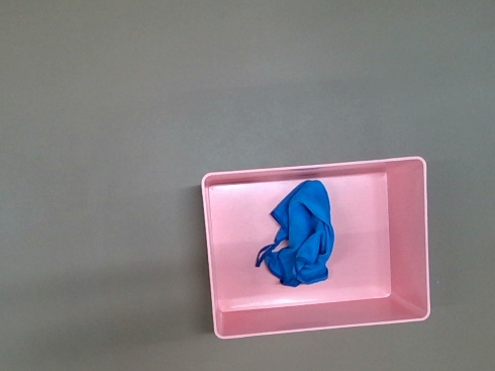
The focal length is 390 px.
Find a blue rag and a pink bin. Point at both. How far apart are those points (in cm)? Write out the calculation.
Blue rag: at (303, 217), depth ≈ 61.8 cm
Pink bin: at (377, 285), depth ≈ 66.6 cm
Offset across the image ≈ 17.9 cm
Depth offset = 66.6 − 61.8 = 4.8 cm
Distance = √(offset across the image² + depth offset²) = √(17.9² + 4.8²) = 18.5 cm
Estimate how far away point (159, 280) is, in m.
0.660
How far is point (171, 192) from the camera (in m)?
0.643
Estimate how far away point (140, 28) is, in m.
0.613
